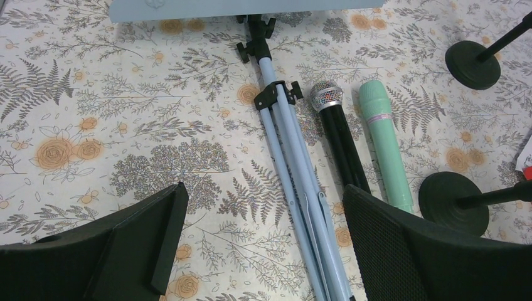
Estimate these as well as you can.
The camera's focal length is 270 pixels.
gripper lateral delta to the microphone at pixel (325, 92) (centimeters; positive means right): 8.9
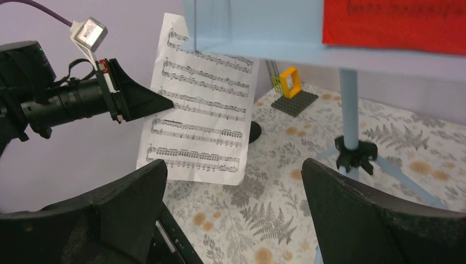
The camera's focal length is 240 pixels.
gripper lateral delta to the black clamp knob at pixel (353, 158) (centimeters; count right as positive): 16.9
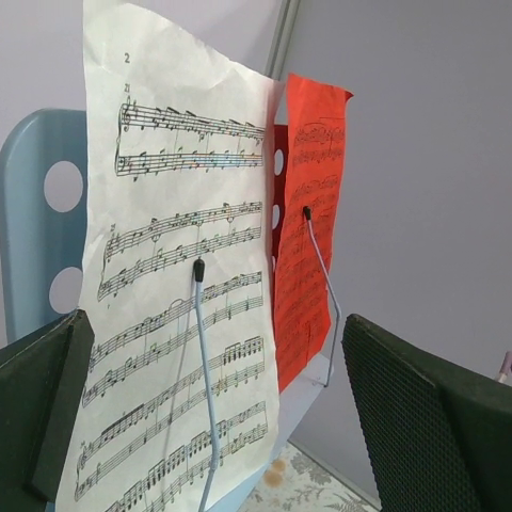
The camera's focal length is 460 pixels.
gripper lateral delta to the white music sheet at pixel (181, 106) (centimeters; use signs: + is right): -1.7
